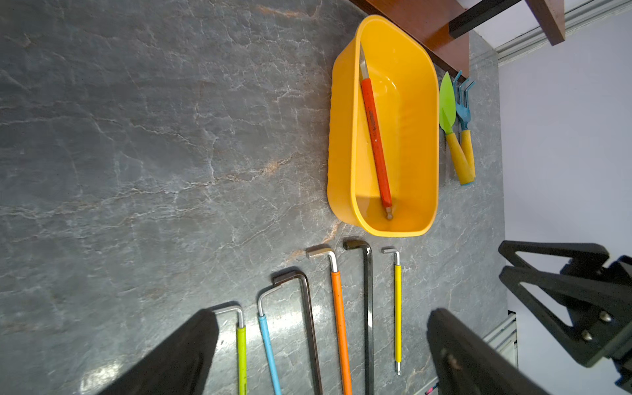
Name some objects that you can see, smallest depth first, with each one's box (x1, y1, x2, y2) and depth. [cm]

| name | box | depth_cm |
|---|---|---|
| orange hex key | [307, 247, 352, 395] | 28.2 |
| red handled tool | [359, 44, 393, 220] | 31.2 |
| yellow plastic bin | [328, 15, 439, 237] | 34.0 |
| brown wooden furniture | [351, 0, 565, 79] | 43.4 |
| blue garden fork | [454, 70, 476, 176] | 48.8 |

